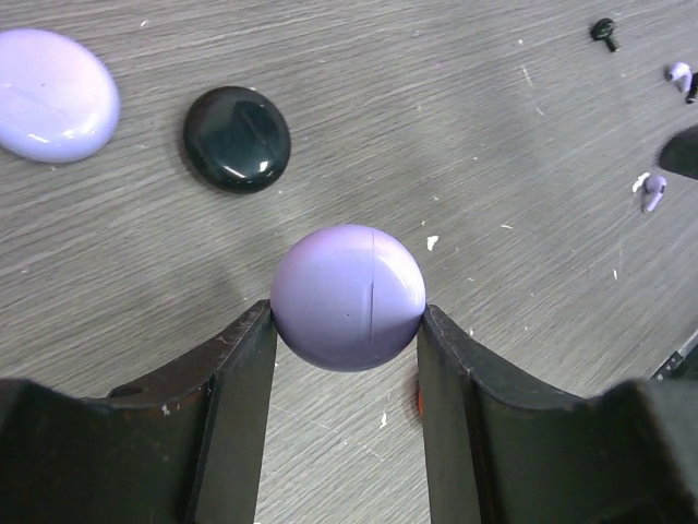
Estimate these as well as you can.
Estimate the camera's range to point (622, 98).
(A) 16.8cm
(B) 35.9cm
(B) 35.9cm
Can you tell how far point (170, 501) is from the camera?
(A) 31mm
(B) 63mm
(B) 63mm
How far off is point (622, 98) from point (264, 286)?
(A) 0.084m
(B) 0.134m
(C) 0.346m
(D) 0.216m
(C) 0.346m
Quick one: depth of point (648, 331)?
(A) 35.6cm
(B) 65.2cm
(A) 35.6cm
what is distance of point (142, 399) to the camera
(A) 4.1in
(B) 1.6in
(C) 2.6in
(C) 2.6in
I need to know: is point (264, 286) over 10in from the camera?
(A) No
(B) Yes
(A) No
